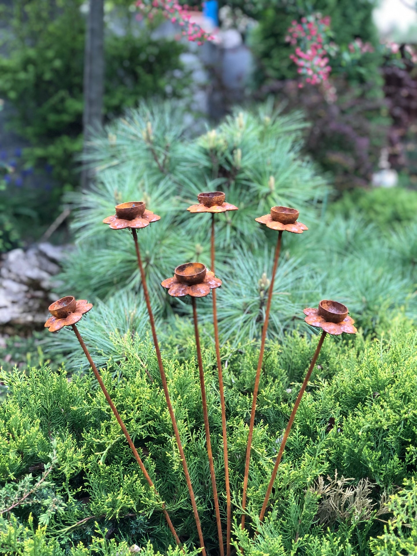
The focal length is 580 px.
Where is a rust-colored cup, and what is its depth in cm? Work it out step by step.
Location: (190, 273)
Edges: (175, 274), (206, 271)
Span in the image = √((206 − 175)² + (274 − 271)²) = 31 px
True span ≈ 4.7 cm
Distance = focal length × true span ÷ span in the image = 580 × 4.7 ÷ 31 = 87.9 cm
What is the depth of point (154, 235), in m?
1.752
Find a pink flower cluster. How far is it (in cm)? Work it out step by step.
Location: (310, 48)
Edges: (308, 16), (313, 84)
Span in the image = √((313 − 308)² + (84 − 16)²) = 68 px
True span ≈ 24.9 cm
Distance = focal length × true span ÷ span in the image = 580 × 24.9 ÷ 68 = 212.4 cm
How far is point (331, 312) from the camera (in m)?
0.885
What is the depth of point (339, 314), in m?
0.882
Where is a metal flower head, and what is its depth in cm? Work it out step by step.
Location: (191, 281)
Edges: (160, 284), (220, 280)
Span in the image = √((220 − 160)² + (284 − 280)²) = 60 px
True span ≈ 8.9 cm
Distance = focal length × true span ÷ span in the image = 580 × 8.9 ÷ 60 = 86.0 cm
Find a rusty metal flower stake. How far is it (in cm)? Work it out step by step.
Location: (214, 208)
Edges: (212, 191), (228, 555)
Span in the image = √((228 − 212)² + (555 − 191)²) = 364 px
True span ≈ 59.4 cm
Distance = focal length × true span ÷ span in the image = 580 × 59.4 ÷ 364 = 94.6 cm
